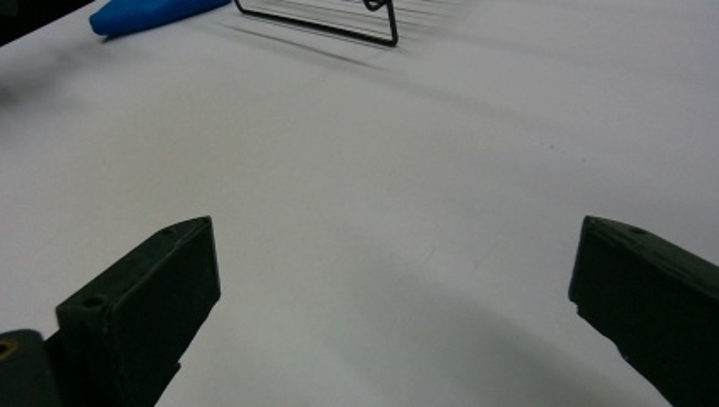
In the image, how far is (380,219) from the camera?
17.3cm

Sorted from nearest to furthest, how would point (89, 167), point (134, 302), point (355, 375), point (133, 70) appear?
point (134, 302) → point (355, 375) → point (89, 167) → point (133, 70)

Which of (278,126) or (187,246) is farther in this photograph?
(278,126)

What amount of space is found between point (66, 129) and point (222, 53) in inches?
5.54

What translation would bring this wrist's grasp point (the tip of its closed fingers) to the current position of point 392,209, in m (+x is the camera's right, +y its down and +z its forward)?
(0.007, -0.004, 0.063)

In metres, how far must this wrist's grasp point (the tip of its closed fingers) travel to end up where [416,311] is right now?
0.05

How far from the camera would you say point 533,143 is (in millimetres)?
181

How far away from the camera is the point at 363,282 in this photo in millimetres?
154

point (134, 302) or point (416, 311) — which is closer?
point (134, 302)

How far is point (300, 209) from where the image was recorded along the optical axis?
18.8 cm

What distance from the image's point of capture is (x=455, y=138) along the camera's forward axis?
0.20m

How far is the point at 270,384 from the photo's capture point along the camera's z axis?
5.37 inches

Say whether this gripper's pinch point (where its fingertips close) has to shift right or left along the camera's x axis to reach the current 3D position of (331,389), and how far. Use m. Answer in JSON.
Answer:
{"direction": "left", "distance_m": 0.019}

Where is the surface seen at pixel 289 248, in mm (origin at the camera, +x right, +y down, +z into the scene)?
(-33, 21, 174)

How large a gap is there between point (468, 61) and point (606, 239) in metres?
0.18

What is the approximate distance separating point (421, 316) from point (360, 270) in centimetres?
3.3

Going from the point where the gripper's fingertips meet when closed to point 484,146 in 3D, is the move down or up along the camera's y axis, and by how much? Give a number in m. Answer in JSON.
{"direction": "up", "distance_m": 0.035}

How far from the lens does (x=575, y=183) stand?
0.529ft

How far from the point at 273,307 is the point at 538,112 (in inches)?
6.46

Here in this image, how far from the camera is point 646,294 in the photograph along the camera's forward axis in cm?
7.0

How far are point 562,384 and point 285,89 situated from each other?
23.3cm

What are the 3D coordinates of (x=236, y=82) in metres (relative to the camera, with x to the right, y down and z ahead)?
(-0.094, -0.093, 0.284)

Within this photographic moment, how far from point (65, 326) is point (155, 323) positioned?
13 millimetres

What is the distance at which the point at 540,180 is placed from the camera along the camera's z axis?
0.17 m

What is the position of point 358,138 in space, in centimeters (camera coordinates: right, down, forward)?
(0.0, -3.7, 21.2)

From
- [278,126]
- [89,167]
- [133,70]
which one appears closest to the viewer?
[278,126]

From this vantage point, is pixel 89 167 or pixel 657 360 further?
pixel 89 167
